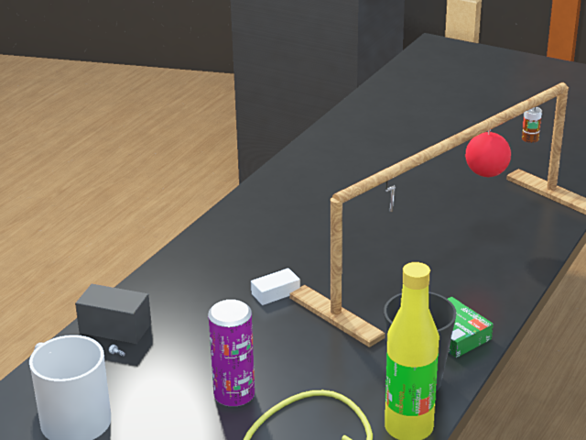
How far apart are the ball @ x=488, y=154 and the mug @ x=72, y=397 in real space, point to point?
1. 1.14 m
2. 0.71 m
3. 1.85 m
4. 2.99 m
2

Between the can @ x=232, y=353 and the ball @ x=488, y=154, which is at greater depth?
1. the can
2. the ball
2

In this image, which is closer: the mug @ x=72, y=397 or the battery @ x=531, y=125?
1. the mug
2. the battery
1

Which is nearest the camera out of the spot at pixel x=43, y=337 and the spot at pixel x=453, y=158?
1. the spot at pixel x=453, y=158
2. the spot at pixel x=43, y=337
1

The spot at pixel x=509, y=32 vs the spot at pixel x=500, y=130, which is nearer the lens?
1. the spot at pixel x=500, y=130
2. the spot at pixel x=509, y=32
1

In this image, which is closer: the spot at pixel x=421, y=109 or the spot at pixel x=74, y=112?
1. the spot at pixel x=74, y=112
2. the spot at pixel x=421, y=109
2

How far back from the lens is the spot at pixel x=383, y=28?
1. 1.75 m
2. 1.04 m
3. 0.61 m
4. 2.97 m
4

